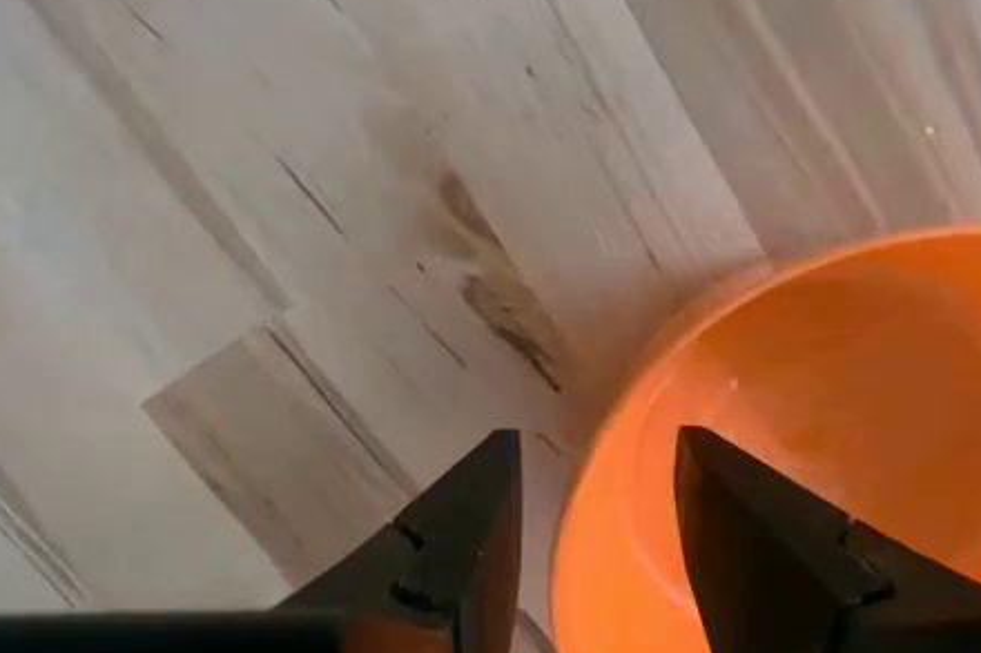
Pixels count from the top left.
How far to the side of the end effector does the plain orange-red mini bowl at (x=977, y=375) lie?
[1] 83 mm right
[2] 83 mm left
1
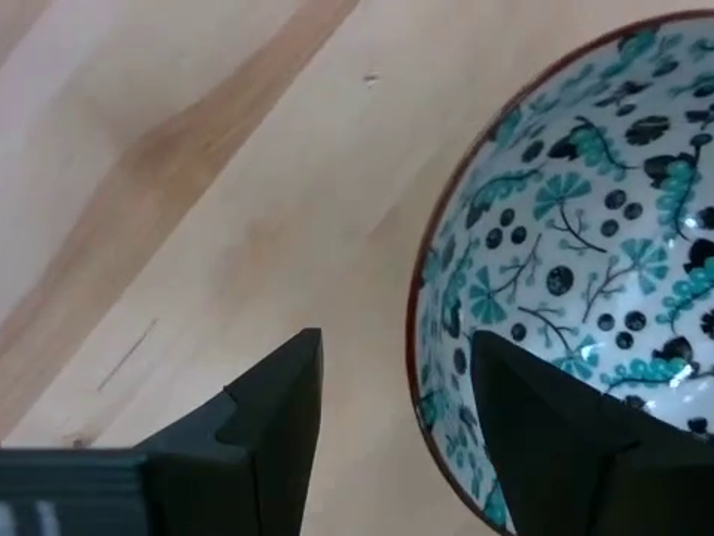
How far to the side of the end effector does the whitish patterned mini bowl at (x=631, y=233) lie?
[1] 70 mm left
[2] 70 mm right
2
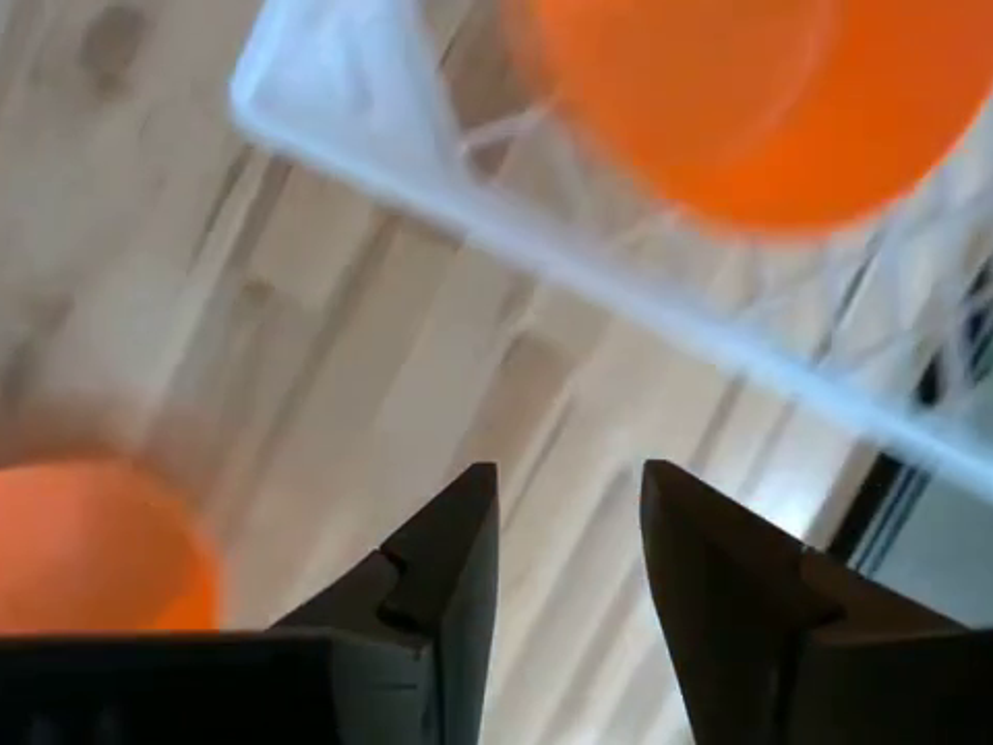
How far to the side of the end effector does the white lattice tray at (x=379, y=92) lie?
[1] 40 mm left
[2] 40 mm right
1
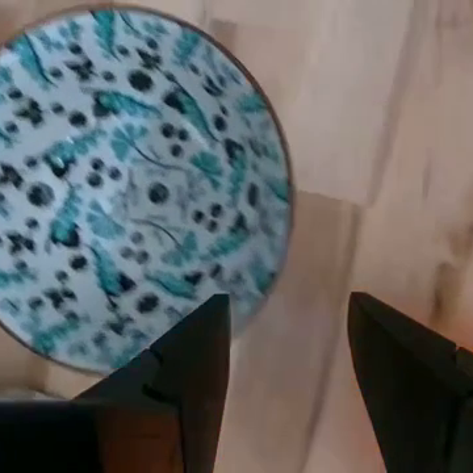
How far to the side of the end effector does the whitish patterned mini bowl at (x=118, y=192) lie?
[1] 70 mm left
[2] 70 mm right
1
